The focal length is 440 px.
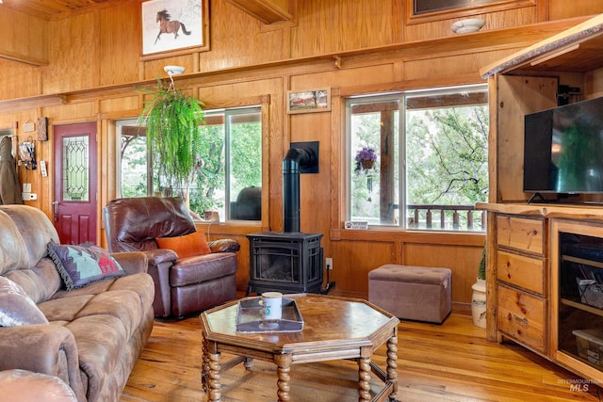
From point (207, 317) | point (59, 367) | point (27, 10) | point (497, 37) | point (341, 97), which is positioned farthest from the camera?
point (27, 10)

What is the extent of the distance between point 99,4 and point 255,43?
2587 millimetres

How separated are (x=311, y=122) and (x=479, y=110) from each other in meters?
1.61

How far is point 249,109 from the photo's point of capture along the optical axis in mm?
5043

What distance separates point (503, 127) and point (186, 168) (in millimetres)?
3287

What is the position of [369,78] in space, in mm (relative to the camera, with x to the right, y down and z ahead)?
(663, -1188, 4305)

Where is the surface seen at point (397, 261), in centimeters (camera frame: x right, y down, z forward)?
(91, 57, 421)

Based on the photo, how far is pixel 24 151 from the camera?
21.4 feet

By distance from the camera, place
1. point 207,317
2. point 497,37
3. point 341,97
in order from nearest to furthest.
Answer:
point 207,317, point 497,37, point 341,97

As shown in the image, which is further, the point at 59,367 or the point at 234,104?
the point at 234,104

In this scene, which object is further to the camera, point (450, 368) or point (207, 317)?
point (450, 368)

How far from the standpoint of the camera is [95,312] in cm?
225

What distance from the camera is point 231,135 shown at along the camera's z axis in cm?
518

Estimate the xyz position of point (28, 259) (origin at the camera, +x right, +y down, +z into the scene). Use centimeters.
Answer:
(-162, 35, 263)

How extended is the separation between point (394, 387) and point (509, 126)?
2030mm

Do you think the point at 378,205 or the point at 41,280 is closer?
the point at 41,280

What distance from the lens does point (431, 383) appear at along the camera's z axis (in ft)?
8.04

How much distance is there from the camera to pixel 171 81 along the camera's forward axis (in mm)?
5328

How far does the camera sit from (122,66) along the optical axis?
18.8 ft

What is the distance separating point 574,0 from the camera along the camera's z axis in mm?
3559

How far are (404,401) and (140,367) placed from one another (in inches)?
61.5

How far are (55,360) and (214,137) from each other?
4039 mm

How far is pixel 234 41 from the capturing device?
4.97 metres
